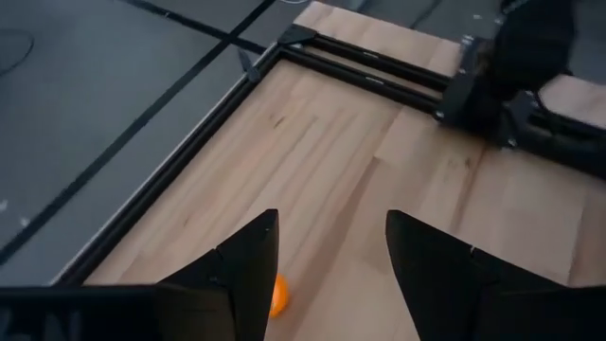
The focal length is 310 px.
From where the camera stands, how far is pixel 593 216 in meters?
0.415

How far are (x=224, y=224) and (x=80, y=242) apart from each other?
1.267 metres

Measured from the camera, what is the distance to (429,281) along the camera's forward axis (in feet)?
0.252

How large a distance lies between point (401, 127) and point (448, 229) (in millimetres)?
182

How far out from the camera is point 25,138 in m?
1.637

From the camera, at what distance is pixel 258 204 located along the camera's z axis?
45.3 cm

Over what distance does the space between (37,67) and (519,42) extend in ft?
8.336

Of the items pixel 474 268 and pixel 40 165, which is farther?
pixel 40 165

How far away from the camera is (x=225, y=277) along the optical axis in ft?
0.199

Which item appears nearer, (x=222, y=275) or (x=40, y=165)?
(x=222, y=275)

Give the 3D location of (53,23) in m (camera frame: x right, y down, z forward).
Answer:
(-1.763, -1.053, 2.125)

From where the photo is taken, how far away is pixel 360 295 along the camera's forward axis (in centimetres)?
38.1

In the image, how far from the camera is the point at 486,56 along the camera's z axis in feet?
1.283

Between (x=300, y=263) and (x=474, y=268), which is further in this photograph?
(x=300, y=263)

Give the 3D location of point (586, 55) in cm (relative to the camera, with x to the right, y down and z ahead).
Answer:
(151.7, -63.7, 163.8)

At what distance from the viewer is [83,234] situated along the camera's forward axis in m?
1.351

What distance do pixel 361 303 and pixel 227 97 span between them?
400mm
